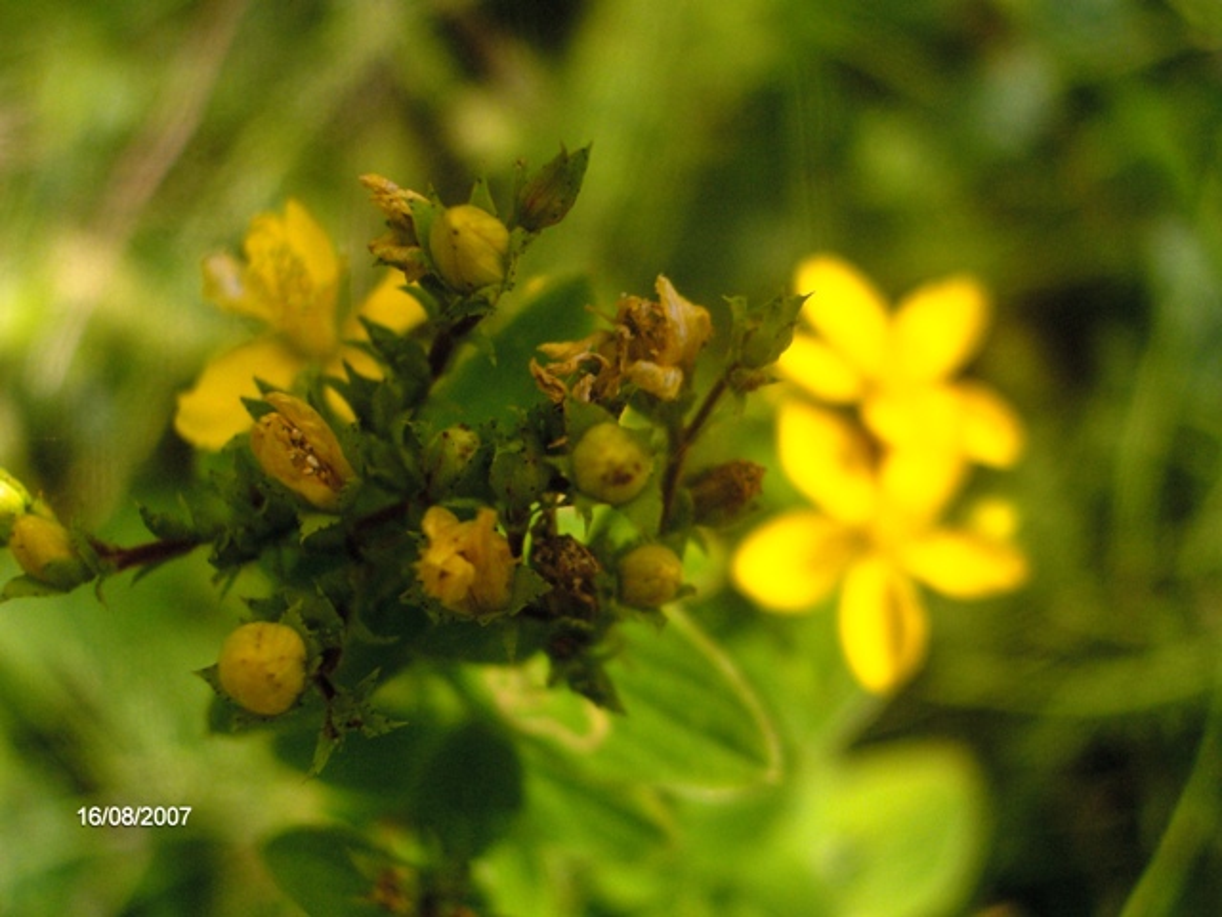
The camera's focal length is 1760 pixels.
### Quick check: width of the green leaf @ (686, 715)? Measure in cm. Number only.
1.2

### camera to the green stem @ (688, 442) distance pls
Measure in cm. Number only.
10.4

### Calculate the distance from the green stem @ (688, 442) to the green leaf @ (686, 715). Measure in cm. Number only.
2.2

